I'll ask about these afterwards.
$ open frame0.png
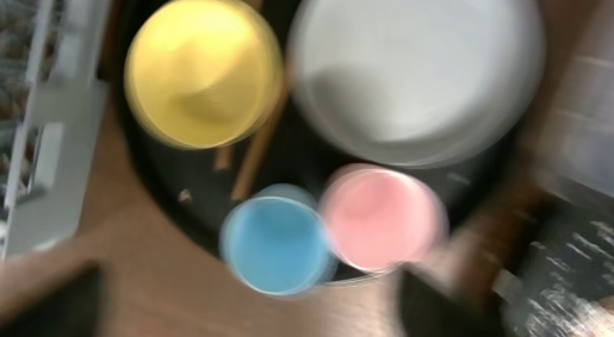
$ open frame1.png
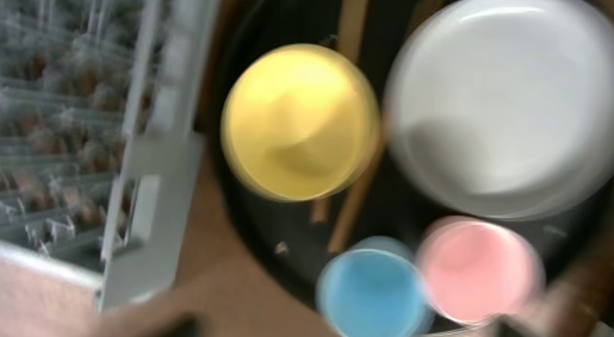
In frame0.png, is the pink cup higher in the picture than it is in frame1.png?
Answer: Yes
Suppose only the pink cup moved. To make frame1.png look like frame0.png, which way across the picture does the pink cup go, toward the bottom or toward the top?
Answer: Toward the top
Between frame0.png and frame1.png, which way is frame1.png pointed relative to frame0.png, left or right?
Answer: Left
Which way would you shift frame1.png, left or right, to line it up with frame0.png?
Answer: Left
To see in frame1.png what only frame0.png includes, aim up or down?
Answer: Down
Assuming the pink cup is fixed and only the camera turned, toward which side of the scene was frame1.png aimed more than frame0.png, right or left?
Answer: Left
